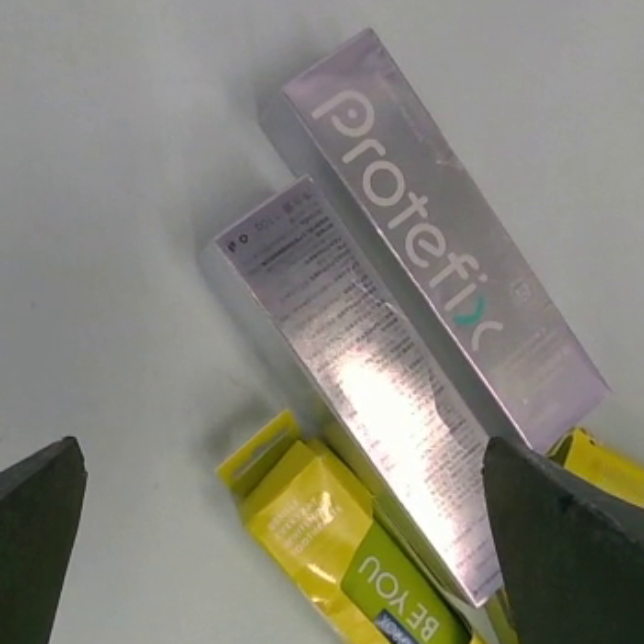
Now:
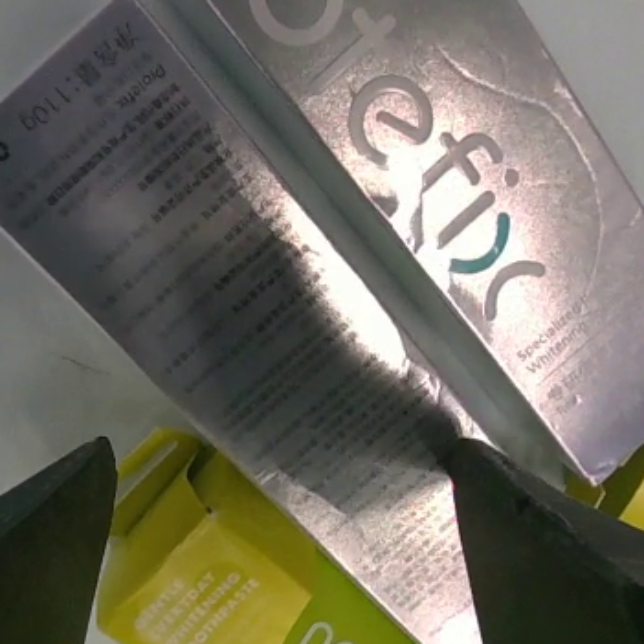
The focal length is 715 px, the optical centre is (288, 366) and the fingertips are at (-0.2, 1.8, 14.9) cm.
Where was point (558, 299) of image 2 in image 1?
[511, 344]
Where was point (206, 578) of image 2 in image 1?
[311, 501]
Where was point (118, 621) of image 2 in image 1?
[258, 523]
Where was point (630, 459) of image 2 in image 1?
[557, 448]
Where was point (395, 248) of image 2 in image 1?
[426, 308]
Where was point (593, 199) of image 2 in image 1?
[526, 293]
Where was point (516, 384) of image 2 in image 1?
[490, 389]
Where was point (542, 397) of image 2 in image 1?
[504, 398]
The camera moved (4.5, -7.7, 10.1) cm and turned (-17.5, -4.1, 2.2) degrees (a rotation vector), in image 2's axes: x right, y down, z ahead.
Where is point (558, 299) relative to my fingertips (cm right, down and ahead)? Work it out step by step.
Match in image 1: (511, 344)
Lens distortion: small
With the camera's turn undone = (511, 344) rotated by (17.5, 4.1, -2.2) degrees = (579, 102)
Disparity in y = 102 - 299 = -197 px
Pixels from centre = 102 - 366 = -264 px
Depth = (focal length * move down - pixels from centre * move ahead) / disparity = (715 * (-7.7) - (-264) * 10.1) / (-197) = (-5505.5 - (-2666.4)) / (-197) = -2839.1 / (-197) = 14.4 cm
Right of the camera = (x - centre x) * depth / focal length = (558 - 288) * 14.4 / 715 = 5.4 cm
Down from the camera = (y - centre y) * depth / focal length = (299 - 366) * 14.4 / 715 = -1.3 cm
Offset = (right, down, depth) - fingertips = (5.4, -1.3, 14.4) - (-0.2, 1.8, 14.9) = (5.6, -3.1, -0.5) cm
Between the fingers? no
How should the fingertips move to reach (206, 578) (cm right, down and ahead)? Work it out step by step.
Match in image 1: (311, 501)
Lens distortion: small
With the camera's turn undone = (311, 501) rotated by (17.5, 4.1, -2.2) degrees = (363, 279)
Disparity in y = 279 - 578 = -299 px
Pixels from centre = 279 - 366 = -87 px
Depth = (focal length * move down - pixels from centre * move ahead) / disparity = (715 * (-7.7) - (-87) * 10.1) / (-299) = (-5505.5 - (-878.7)) / (-299) = -4626.8 / (-299) = 15.5 cm
Right of the camera = (x - centre x) * depth / focal length = (206 - 288) * 15.5 / 715 = -1.8 cm
Down from the camera = (y - centre y) * depth / focal length = (578 - 366) * 15.5 / 715 = 4.6 cm
Offset = (right, down, depth) - fingertips = (-1.8, 4.6, 15.5) - (-0.2, 1.8, 14.9) = (-1.6, 2.8, 0.6) cm
Between the fingers? no
